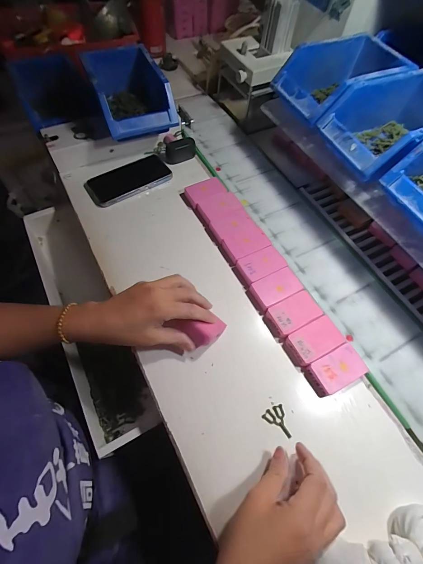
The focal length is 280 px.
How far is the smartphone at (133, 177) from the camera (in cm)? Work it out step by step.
Edges: (89, 197), (166, 165)
True size across the line of sight ≈ 15.8 cm
Size in pixels = √((166 − 89)² + (197 − 165)²) = 83 px
Distance = focal length × true size ÷ size in pixels = 280 × 15.8 ÷ 83 = 53.3 cm
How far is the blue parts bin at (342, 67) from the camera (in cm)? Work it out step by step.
Edges: (271, 85), (417, 67)
True size across the line of sight ≈ 24.2 cm
Size in pixels = √((417 − 271)² + (85 − 67)²) = 147 px
Distance = focal length × true size ÷ size in pixels = 280 × 24.2 ÷ 147 = 46.1 cm
